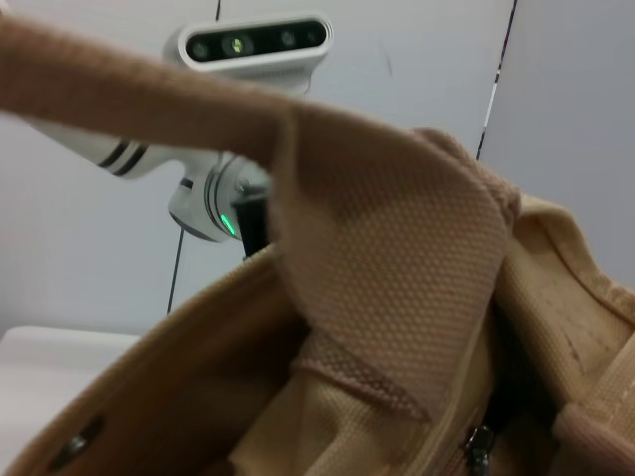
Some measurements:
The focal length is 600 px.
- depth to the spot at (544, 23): 0.78m
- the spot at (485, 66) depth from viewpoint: 0.85m
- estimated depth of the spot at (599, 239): 0.68m
